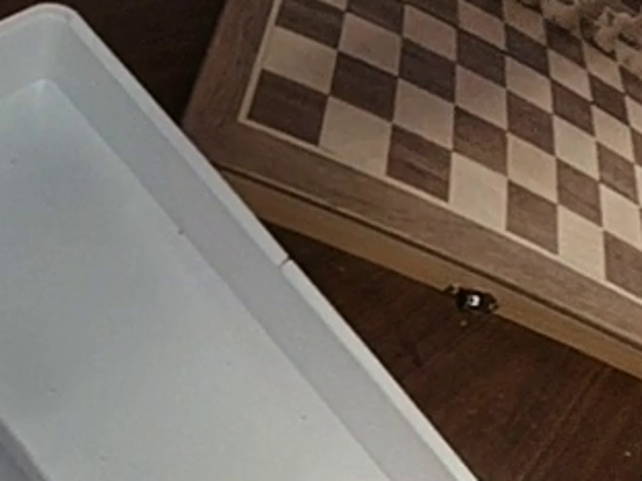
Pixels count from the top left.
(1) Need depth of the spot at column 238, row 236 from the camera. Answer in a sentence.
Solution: The spot at column 238, row 236 sits about 23.3cm away.
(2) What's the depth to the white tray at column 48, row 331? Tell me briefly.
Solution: 22.1cm or so.
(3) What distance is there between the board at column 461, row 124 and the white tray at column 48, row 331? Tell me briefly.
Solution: 20.6cm
